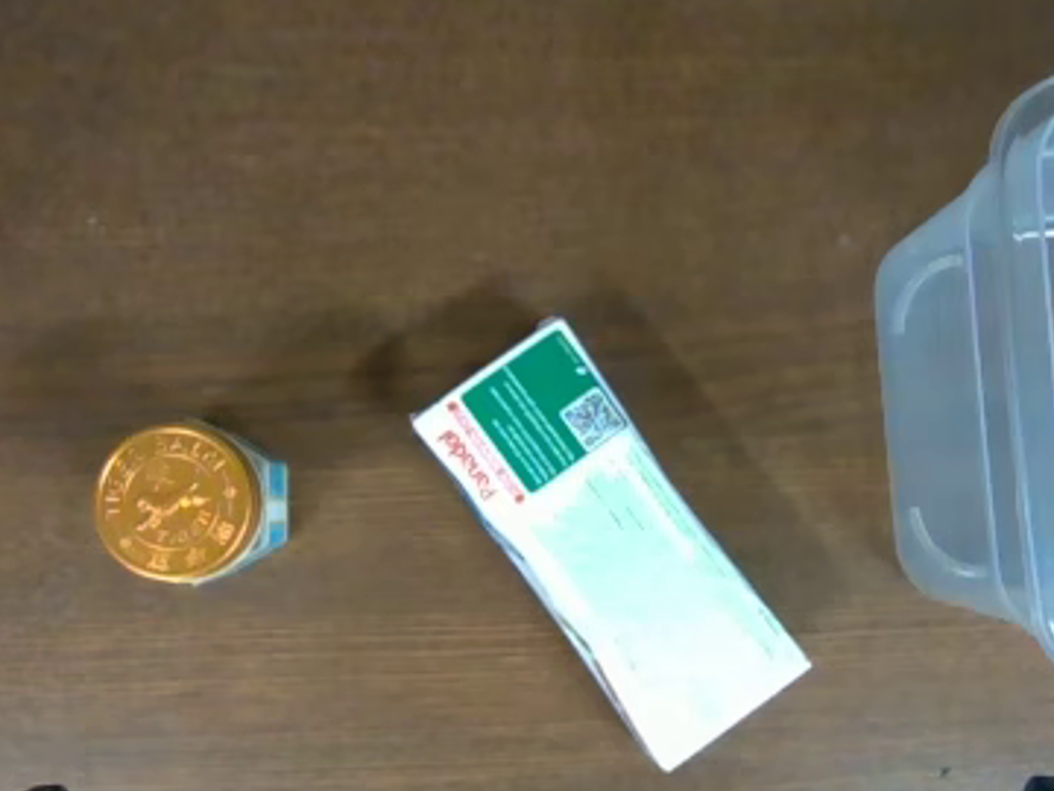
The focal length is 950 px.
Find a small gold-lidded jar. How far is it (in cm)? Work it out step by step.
Location: (191, 490)
Endpoints: (191, 423), (191, 581)
Span in the image = 581 - 423 = 158 px
Physical span ≈ 3.9 cm
Distance = focal length * physical span / span in the image = 950 * 3.9 / 158 = 23.4 cm
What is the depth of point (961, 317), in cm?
24.4
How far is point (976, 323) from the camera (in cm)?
21.6
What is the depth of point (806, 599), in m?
0.298
